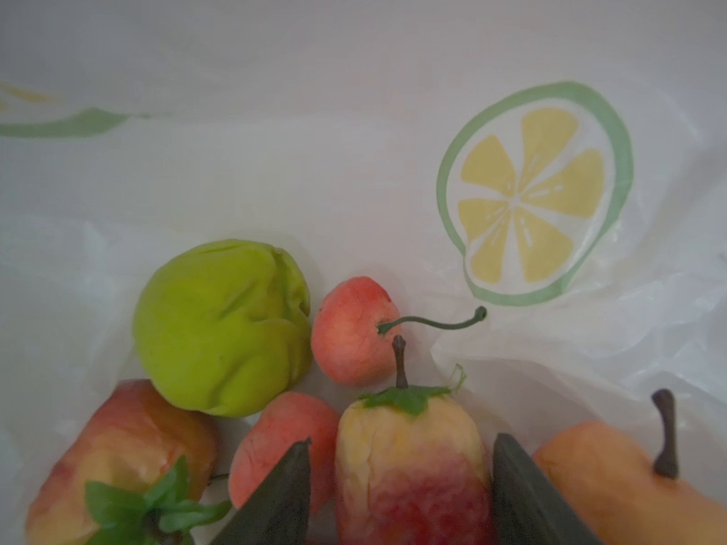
- Of pixel x=264, y=430 and the yellow-red strawberry at x=410, y=457, which lies nearer to the camera?
- The yellow-red strawberry at x=410, y=457.
- Could you estimate how far the cherry at x=354, y=330 is from the camera?
- Approx. 11.6 cm.
- Distance from camera: which is greater, pixel x=228, y=357 or pixel x=403, y=484?
- Pixel x=228, y=357.
- i need the depth for pixel x=391, y=461
- Approx. 8.2 cm.
- How far is pixel x=551, y=211 to pixel x=391, y=461?
- Approx. 13.1 cm.
- How far away from the viewer does pixel x=261, y=391 sit?
- Approx. 11.8 cm.
- Work out how far pixel x=551, y=211 is from the camera's viewpoint.
- Approx. 14.7 cm.
- Distance of pixel x=266, y=323 from camera < 20 cm?
- Yep.
